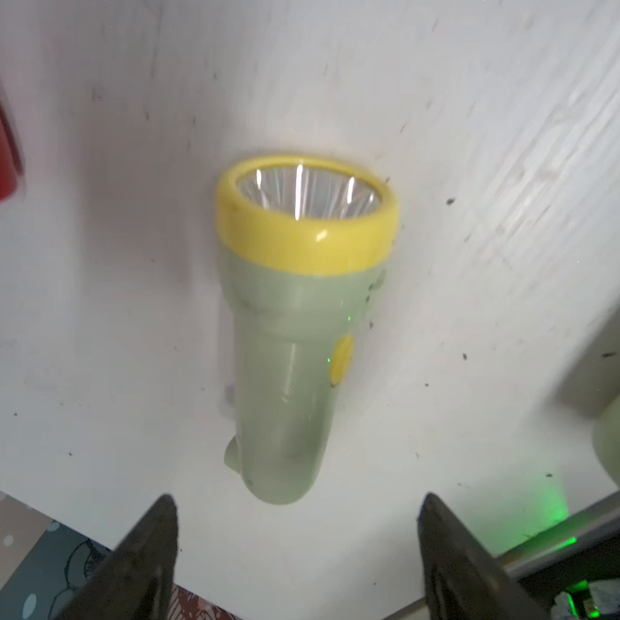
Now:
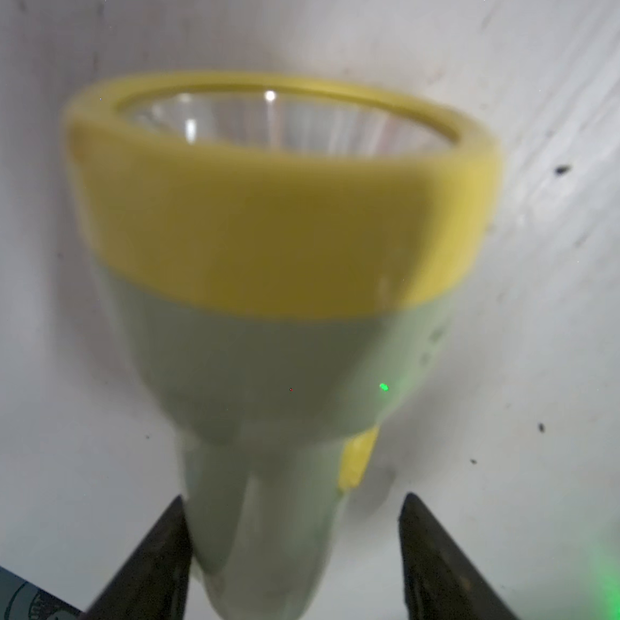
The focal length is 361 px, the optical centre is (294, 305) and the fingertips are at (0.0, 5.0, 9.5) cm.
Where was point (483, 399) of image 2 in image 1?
[427, 340]
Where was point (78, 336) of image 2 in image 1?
[160, 314]
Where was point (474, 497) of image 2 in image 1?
[430, 411]
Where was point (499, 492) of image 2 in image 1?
[446, 406]
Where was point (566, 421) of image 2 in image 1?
[478, 351]
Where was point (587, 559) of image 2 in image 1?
[509, 452]
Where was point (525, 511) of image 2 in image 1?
[464, 419]
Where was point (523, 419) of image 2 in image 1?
[453, 352]
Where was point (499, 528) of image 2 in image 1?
[450, 434]
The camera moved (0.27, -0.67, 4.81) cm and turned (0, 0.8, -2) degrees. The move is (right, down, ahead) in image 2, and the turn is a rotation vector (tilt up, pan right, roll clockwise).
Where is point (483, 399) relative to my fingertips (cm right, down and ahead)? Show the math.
Match in image 1: (427, 340)
Lens distortion: small
Without the rotation = (427, 340) rotated by (0, -0.8, 2) degrees = (420, 344)
Disparity in x = 420 - 483 = -63 px
Pixels from centre = 420 - 294 = 126 px
Depth = (focal length * move right - pixels from centre * move ahead) / disparity = (361 * 0.27 - 126 * 4.81) / (-63) = (97.47 - 606.06) / (-63) = -508.59 / (-63) = 8.1 cm
Right of the camera = (x - centre x) * depth / focal length = (483 - 294) * 8.1 / 361 = 4.2 cm
Down from the camera = (y - centre y) * depth / focal length = (399 - 305) * 8.1 / 361 = 2.1 cm
Offset = (right, down, depth) - fingertips = (4.2, 2.1, 8.1) - (0.0, 5.0, 9.5) = (4.2, -2.9, -1.4) cm
Would the fingertips close on that exact spot? no
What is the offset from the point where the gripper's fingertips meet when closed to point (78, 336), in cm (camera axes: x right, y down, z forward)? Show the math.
Match in image 1: (160, 314)
Lens distortion: small
Without the rotation = (160, 314) rotated by (0, -0.8, 2) degrees = (154, 309)
Disparity in x = 154 - 78 = 76 px
Pixels from centre = 154 - 294 = -140 px
Depth = (focal length * move right - pixels from centre * move ahead) / disparity = (361 * 0.27 - (-140) * 4.81) / 76 = (97.47 - (-673.4)) / 76 = 770.87 / 76 = 10.1 cm
Right of the camera = (x - centre x) * depth / focal length = (78 - 294) * 10.1 / 361 = -6.0 cm
Down from the camera = (y - centre y) * depth / focal length = (336 - 305) * 10.1 / 361 = 0.9 cm
Offset = (right, down, depth) - fingertips = (-6.0, 0.9, 10.1) - (0.0, 5.0, 9.5) = (-6.0, -4.1, 0.6) cm
Would the fingertips close on that exact spot? no
